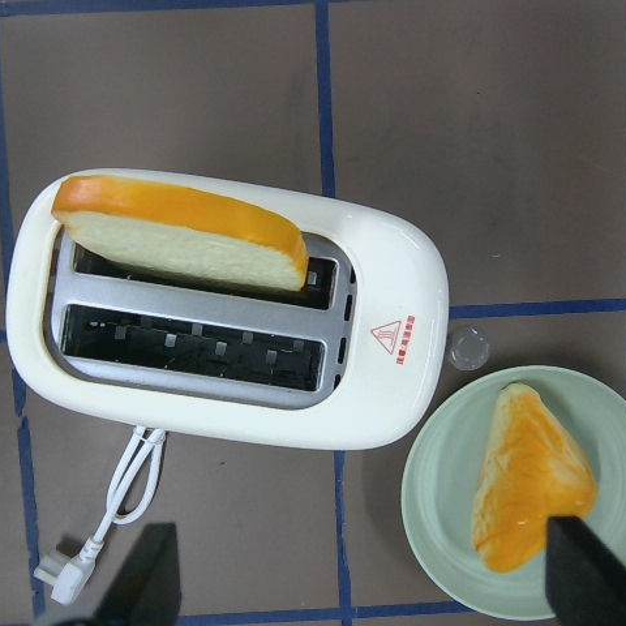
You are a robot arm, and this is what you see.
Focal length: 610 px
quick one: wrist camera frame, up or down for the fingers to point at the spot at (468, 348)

up

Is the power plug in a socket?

No, the plug is lying loose on the surface.

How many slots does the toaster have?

The toaster has two slots.

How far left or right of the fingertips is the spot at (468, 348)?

right by 7.1 centimetres

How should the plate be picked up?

Grip it by the rim and keep it level so the food on it doesn't slide off.

